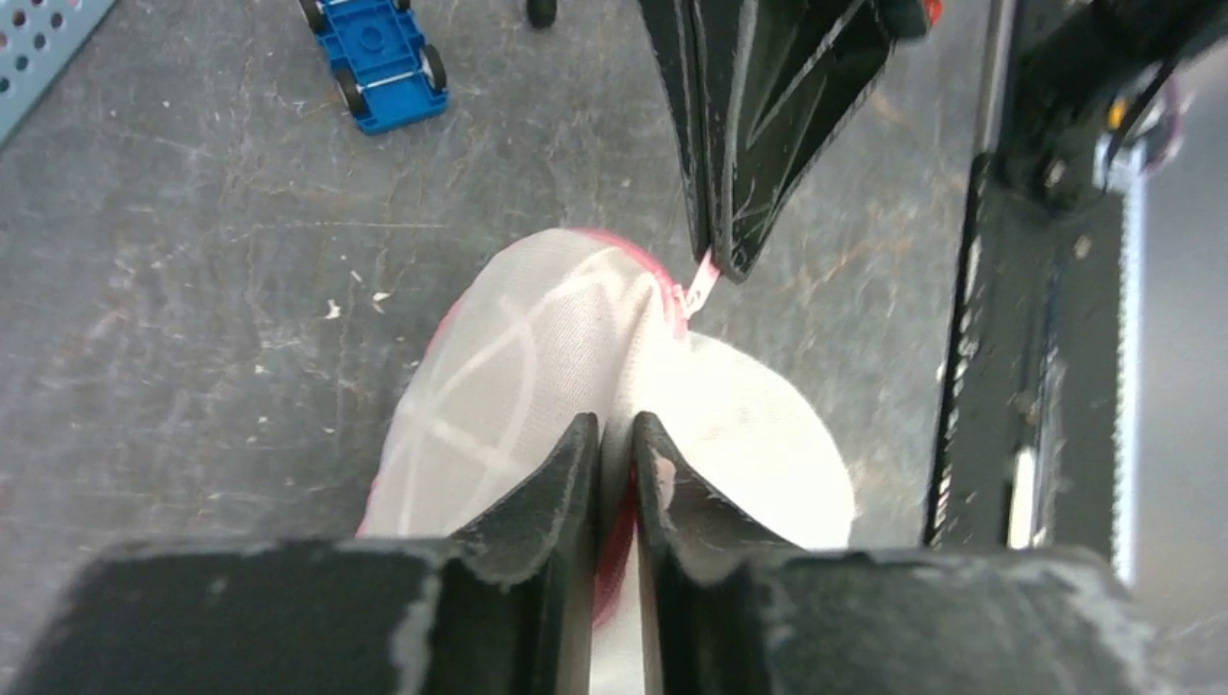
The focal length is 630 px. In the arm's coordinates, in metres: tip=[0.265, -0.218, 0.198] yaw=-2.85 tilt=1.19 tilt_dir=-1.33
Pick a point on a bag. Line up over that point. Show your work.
Bag: pixel (537, 364)
Where the gripper would land: (615, 427)
Gap right in the picture: about -0.019 m
Gap up in the picture: about 0.020 m
Picture right, in the arm's axes = (cos(yaw), sin(yaw)) = (cos(-2.85), sin(-2.85)) = (-0.958, -0.287)
Picture up, in the arm's axes = (-sin(yaw), cos(yaw)) = (0.287, -0.958)
Move = gap right * picture right + gap up * picture up = -0.019 * (-0.958, -0.287) + 0.020 * (0.287, -0.958) = (0.024, -0.014) m
Target = tip + move = (0.265, -0.218) + (0.024, -0.014) = (0.289, -0.232) m
Length of the move = sqrt(0.024^2 + (-0.014)^2) = 0.028 m
Already lined up (within 0.02 m)? 0.028 >= 0.02, so no
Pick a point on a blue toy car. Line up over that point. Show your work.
Blue toy car: pixel (380, 61)
Where the gripper would land: (615, 427)
Gap right in the picture: about -0.117 m
Gap up in the picture: about 0.233 m
Picture right, in the arm's axes = (cos(yaw), sin(yaw)) = (cos(-2.85), sin(-2.85)) = (-0.958, -0.287)
Picture up, in the arm's axes = (-sin(yaw), cos(yaw)) = (0.287, -0.958)
Move = gap right * picture right + gap up * picture up = -0.117 * (-0.958, -0.287) + 0.233 * (0.287, -0.958) = (0.179, -0.190) m
Target = tip + move = (0.265, -0.218) + (0.179, -0.190) = (0.444, -0.408) m
Length of the move = sqrt(0.179^2 + (-0.190)^2) = 0.261 m
Already lined up (within 0.02 m)? 0.261 >= 0.02, so no
